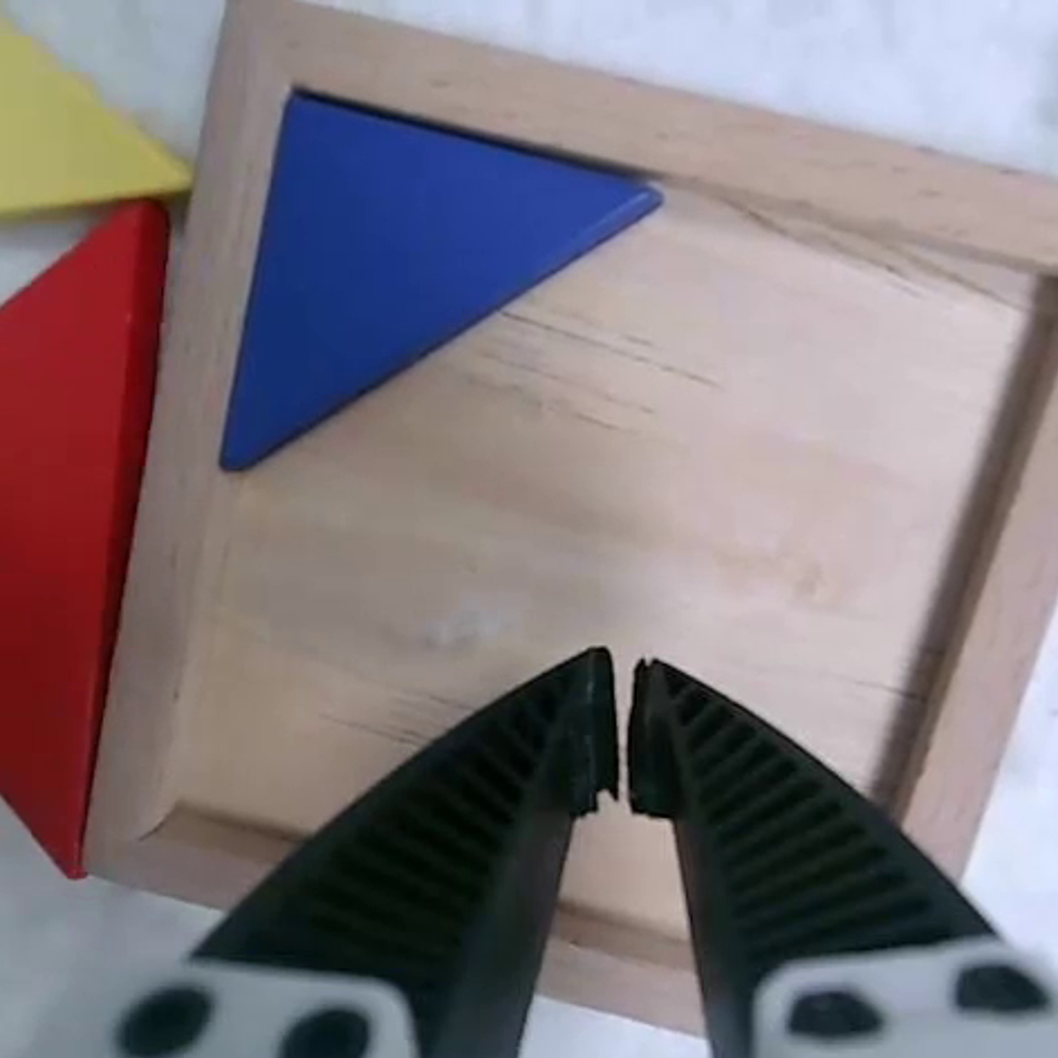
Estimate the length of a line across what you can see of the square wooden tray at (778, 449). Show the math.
True span ≈ 12.4 cm
Edges: (153, 430), (1043, 628)
Apparent span = √((1043 − 153)² + (628 − 430)²) = 912 px
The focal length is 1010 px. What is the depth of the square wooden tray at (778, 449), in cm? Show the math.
Distance from the camera = focal length × true span ÷ apparent span = 1010 × 12.4 ÷ 912 = 13.7 cm
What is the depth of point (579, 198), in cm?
13.0
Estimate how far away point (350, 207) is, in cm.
13.0
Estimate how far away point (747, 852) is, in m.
0.095
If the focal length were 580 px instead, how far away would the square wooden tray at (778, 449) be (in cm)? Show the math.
Distance from the camera = focal length × true span ÷ apparent span = 580 × 12.4 ÷ 912 = 7.9 cm
